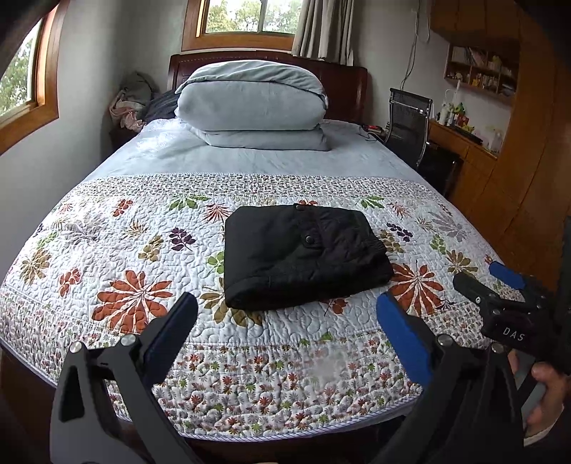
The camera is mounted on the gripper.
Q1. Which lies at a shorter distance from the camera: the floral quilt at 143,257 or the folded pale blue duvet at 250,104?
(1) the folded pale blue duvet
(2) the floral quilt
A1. (2)

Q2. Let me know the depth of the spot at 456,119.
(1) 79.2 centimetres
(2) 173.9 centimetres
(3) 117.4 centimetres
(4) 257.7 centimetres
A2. (2)

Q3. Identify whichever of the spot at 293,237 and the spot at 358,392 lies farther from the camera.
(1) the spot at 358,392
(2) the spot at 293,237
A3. (2)

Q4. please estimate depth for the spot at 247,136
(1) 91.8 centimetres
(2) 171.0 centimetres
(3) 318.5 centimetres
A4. (1)

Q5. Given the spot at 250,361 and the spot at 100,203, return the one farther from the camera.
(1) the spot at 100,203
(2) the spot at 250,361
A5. (1)

